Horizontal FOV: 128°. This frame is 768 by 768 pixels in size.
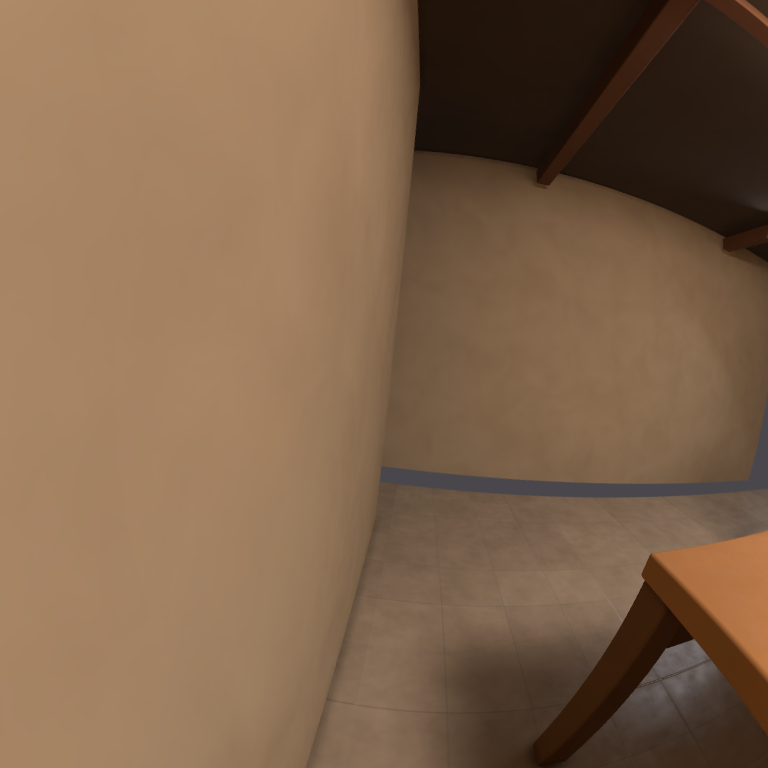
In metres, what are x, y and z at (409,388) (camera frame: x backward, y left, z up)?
(-3.031, -0.225, -0.040)

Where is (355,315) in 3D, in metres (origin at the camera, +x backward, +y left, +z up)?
(-0.720, 0.061, 0.146)

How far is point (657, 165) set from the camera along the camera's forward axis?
6.232ft

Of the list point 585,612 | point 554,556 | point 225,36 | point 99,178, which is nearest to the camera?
point 99,178

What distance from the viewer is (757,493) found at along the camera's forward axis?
88.40 inches

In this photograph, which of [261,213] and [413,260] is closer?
[261,213]

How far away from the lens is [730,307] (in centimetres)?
254.2

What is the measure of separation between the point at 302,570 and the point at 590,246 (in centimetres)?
347.2

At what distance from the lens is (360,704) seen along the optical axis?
30.35 inches

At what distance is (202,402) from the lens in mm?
209

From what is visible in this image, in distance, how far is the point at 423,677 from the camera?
90.7 centimetres

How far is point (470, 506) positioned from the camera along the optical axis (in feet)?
7.917

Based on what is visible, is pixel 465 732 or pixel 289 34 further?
pixel 465 732

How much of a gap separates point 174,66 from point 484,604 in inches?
71.41

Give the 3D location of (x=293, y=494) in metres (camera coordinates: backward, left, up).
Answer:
(-0.425, 0.119, -0.145)

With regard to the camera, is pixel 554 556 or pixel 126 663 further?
pixel 554 556

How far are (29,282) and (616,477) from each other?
3953 mm

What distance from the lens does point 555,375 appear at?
2.887 meters

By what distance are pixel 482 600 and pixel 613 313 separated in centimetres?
281.4

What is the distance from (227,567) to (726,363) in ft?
15.899

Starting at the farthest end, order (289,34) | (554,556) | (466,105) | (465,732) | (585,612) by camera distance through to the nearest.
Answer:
(466,105) > (554,556) > (585,612) > (465,732) > (289,34)

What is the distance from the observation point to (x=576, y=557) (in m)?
1.688

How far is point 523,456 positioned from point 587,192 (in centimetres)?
271.5
